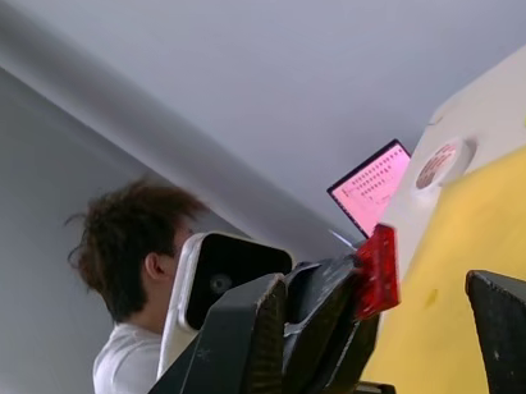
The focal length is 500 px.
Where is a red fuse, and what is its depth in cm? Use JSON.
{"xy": [376, 271], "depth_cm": 10.2}
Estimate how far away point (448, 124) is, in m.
0.797
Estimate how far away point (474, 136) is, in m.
0.702
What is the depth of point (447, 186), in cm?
63.0
